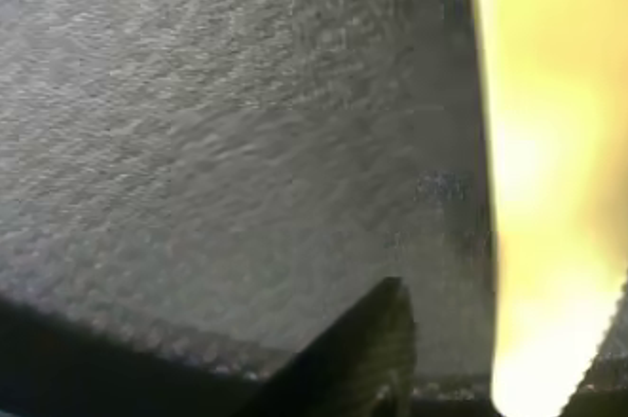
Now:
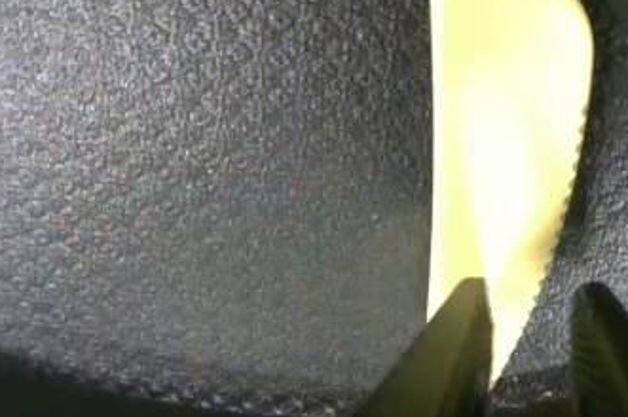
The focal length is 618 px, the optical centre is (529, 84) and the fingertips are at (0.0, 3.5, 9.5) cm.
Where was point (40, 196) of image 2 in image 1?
[71, 184]
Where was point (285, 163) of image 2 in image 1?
[296, 156]
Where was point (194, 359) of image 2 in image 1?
[237, 336]
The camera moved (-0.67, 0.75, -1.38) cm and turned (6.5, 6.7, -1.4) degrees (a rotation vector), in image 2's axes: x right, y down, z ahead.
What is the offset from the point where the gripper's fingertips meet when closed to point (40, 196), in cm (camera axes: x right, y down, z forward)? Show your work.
In image 1: (71, 184)
Lens distortion: small
Without the rotation = (71, 184) rotated by (-6.5, -6.7, 1.4) degrees = (-70, 258)
Shift in x = -70 - 40 = -110 px
Pixels from centre = -70 - 529 = -599 px
Depth = (focal length · move right - pixels from centre · move ahead) / shift = (618 · (-0.67) - (-599) · (-1.38)) / (-110) = (-414.06 - 826.62) / (-110) = -1240.68 / (-110) = 11.3 cm
Right of the camera ≈ -9.1 cm
Down from the camera ≈ 2.1 cm
Offset = (right, down, depth) - fingertips = (-9.1, 2.1, 11.3) - (0.0, 3.5, 9.5) = (-9.1, -1.4, 1.8) cm
Would closing now pinch that exact spot? no
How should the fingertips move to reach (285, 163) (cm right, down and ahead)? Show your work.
In image 1: (296, 156)
Lens distortion: small
Without the rotation = (296, 156) rotated by (-6.5, -6.7, 1.4) degrees = (201, 227)
Shift in x = 201 - 285 = -84 px
Pixels from centre = 201 - 529 = -328 px
Depth = (focal length · move right - pixels from centre · move ahead) / shift = (618 · (-0.67) - (-328) · (-1.38)) / (-84) = (-414.06 - 452.64) / (-84) = -866.7 / (-84) = 10.3 cm
Right of the camera = (x - centre x) · depth / focal length = (285 - 529) · 10.3 / 618 = -4.1 cm
Down from the camera = (y - centre y) · depth / focal length = (163 - 84) · 10.3 / 618 = 1.3 cm
Offset = (right, down, depth) - fingertips = (-4.1, 1.3, 10.3) - (0.0, 3.5, 9.5) = (-4.1, -2.2, 0.8) cm
Would closing now pinch that exact spot? no
